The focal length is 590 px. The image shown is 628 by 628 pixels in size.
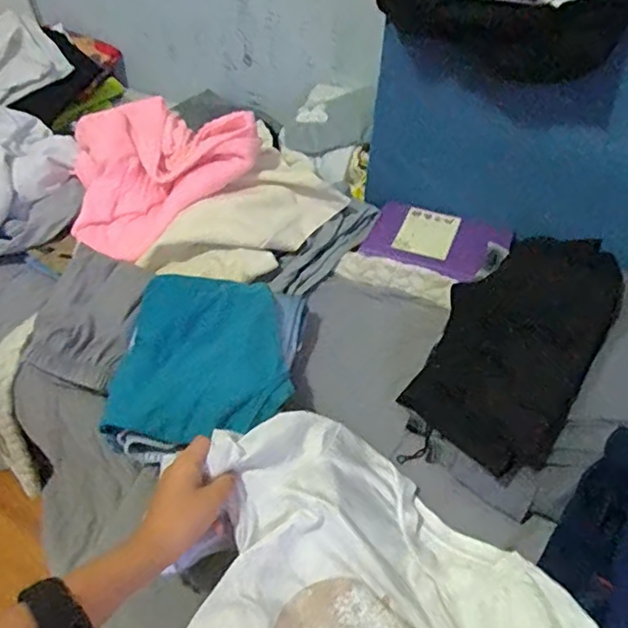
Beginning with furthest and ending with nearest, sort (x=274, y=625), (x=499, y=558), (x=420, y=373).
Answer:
(x=420, y=373)
(x=499, y=558)
(x=274, y=625)

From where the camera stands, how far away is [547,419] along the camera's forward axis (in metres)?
0.605

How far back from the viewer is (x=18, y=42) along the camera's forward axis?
1170 mm

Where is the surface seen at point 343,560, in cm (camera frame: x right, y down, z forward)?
(2.5, 21.1, 50.0)

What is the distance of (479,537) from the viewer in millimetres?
575

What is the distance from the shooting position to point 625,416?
0.573m

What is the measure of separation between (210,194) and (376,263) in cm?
25.9

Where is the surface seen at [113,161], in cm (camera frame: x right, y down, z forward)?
(-30.2, -22.9, 88.5)

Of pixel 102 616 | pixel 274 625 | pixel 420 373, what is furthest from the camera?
pixel 420 373

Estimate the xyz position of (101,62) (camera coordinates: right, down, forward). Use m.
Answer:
(-0.458, -0.542, 1.270)

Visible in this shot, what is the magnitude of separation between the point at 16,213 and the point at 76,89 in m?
0.431

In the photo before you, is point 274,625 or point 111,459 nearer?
point 274,625

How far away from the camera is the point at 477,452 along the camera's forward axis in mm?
602

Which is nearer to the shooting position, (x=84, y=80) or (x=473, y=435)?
(x=473, y=435)

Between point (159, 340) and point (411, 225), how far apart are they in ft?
1.312

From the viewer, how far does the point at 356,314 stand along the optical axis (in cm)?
77.4

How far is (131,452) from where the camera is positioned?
602mm

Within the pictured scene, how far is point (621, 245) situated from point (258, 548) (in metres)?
0.638

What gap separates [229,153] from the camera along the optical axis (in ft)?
2.704

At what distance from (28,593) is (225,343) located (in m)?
0.321

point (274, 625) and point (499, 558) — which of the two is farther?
point (499, 558)

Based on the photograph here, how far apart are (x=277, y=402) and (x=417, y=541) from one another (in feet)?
0.629

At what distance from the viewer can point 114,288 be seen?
766 millimetres
